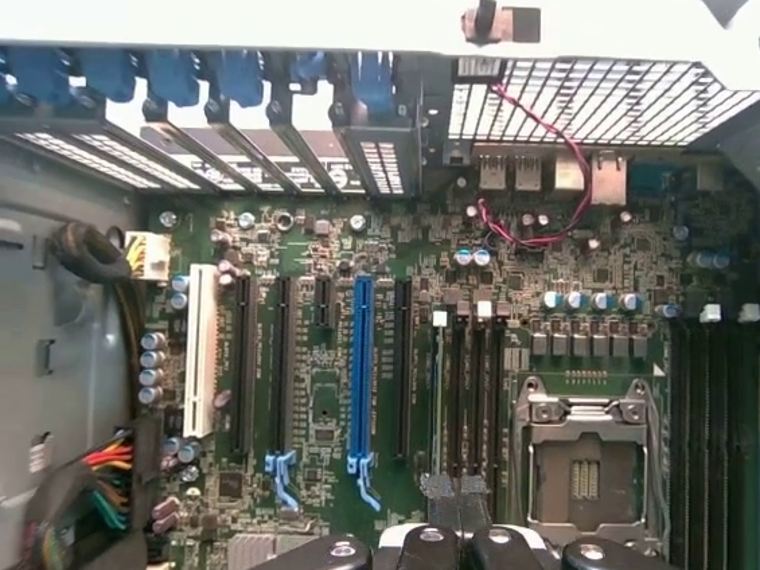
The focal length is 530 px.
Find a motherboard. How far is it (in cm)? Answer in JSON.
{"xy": [351, 348], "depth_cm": 27.8}
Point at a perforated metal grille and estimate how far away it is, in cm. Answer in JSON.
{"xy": [611, 102], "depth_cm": 19.7}
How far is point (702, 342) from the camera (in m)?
0.276
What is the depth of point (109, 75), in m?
0.163
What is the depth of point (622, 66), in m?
0.168
